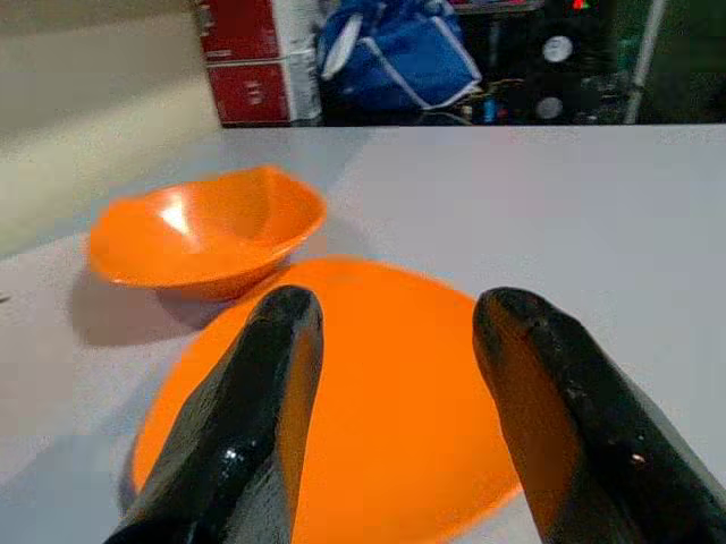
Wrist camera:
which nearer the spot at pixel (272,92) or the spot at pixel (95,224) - the spot at pixel (95,224)
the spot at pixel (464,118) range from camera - 781 mm
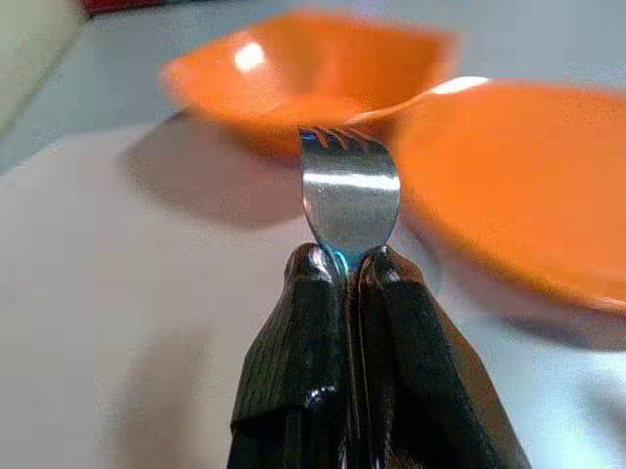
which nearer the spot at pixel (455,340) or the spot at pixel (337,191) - the spot at pixel (455,340)
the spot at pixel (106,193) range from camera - 265 mm
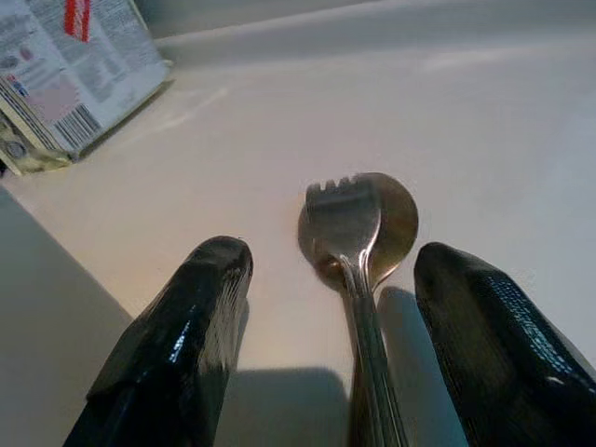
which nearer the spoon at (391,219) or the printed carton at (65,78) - the spoon
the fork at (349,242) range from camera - 129 mm
